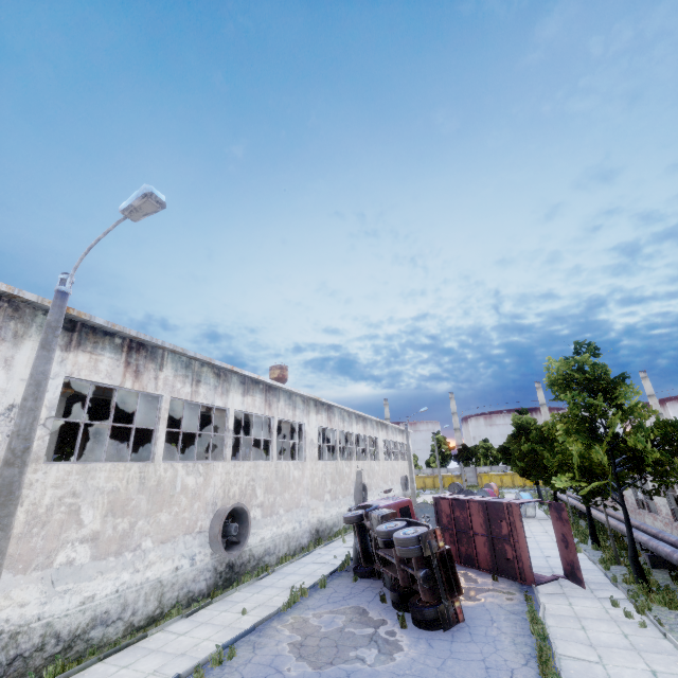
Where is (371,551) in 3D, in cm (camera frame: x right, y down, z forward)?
(154, 1012, 1616)

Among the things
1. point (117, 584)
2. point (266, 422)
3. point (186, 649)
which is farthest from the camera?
point (266, 422)

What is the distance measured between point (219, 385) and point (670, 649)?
709 inches

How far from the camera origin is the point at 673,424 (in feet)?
42.7

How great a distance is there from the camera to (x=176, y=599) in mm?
12977

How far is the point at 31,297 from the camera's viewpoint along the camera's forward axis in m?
9.95

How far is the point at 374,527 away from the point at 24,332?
14.7 metres

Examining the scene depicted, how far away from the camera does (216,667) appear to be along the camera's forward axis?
30.1 ft

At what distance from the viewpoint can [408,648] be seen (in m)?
9.70

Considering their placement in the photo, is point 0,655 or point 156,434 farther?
point 156,434

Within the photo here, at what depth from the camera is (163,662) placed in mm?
9539

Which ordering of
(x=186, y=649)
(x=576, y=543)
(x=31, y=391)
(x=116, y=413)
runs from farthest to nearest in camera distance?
(x=116, y=413), (x=576, y=543), (x=186, y=649), (x=31, y=391)

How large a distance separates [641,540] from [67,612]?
23.1m

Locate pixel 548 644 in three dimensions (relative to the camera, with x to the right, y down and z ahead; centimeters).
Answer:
(592, 865, 959)

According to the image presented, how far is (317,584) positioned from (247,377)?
34.8 feet

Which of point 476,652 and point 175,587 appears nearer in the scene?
point 476,652

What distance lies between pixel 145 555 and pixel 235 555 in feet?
14.1

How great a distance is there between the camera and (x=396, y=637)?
10375mm

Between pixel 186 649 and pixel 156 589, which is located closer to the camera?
pixel 186 649

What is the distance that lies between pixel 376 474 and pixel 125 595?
2915cm

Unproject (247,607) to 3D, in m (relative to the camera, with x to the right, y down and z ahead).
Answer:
(-3.53, 10.35, 13.07)

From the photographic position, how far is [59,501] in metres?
10.1

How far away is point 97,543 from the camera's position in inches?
426
